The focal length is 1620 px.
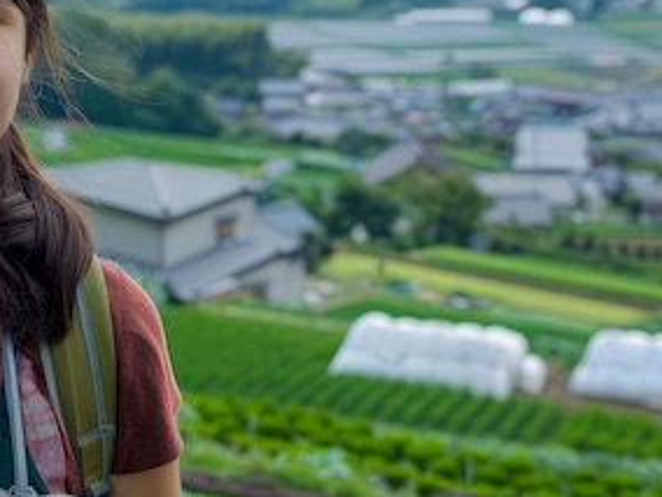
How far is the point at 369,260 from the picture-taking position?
155 feet

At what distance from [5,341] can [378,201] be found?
48294 mm

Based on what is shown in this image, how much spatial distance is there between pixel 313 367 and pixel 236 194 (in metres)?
11.1

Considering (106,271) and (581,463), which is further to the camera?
(581,463)

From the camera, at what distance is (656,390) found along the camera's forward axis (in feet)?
90.1

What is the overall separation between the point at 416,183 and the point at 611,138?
1922cm

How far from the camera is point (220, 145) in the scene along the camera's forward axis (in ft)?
212

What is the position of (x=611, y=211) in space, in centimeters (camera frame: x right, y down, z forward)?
(985, -131, 5714)

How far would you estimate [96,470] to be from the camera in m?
1.80

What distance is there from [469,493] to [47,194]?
505 inches

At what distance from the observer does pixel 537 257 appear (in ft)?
160

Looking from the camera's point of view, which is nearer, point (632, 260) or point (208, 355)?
point (208, 355)

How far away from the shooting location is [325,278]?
4461cm

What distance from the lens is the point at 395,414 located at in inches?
989

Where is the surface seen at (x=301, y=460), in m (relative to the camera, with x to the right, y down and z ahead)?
(-0.26, 1.85, 14.19)

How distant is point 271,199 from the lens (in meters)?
51.9

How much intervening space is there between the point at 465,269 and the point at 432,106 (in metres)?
33.6

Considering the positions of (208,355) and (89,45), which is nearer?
(89,45)

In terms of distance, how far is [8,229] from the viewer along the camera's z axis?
183 cm

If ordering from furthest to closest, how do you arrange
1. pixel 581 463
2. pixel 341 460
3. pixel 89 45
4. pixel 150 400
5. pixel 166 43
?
pixel 166 43 > pixel 581 463 > pixel 341 460 > pixel 89 45 > pixel 150 400

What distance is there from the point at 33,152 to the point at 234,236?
3736 centimetres

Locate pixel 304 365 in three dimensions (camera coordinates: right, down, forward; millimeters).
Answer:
(-480, 2078, 28904)

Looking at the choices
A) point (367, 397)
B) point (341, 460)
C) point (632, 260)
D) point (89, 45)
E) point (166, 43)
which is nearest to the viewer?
point (89, 45)
